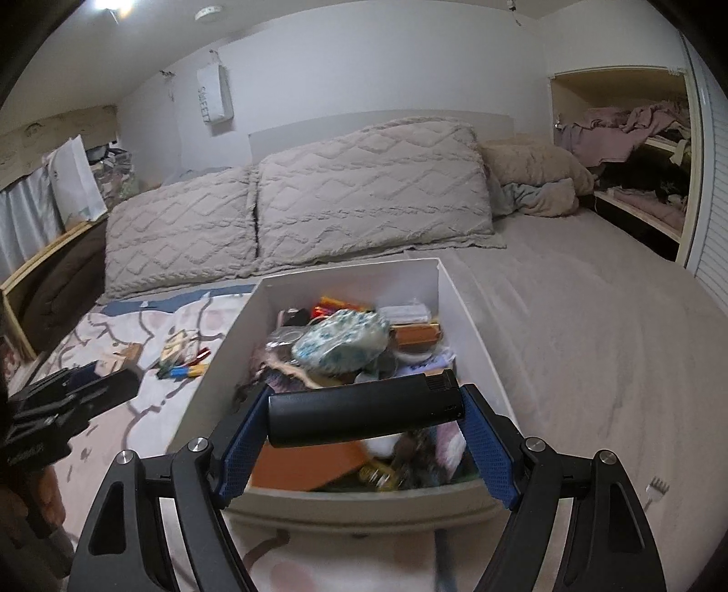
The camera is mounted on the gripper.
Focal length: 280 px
(1) How far into the scene is the black lighter at x=364, y=412, counting from the camera? (Unit: centimetres)
Solution: Its depth is about 10.1 cm.
(2) what depth is the point at x=367, y=244 at
(Unit: centimetres)
Solution: The depth is 68.8 cm.
(3) the depth at the point at x=299, y=356? (Unit: centimetres)
Solution: That's 27.6 cm.
(4) How far away does the point at x=574, y=208 sit from the point where this was shot? (Unit: centimetres)
Solution: Depth: 75.6 cm.
(5) Estimate the camera's range to the point at x=224, y=476. (Unit: centimetres)
Solution: It's 6.3 cm away.
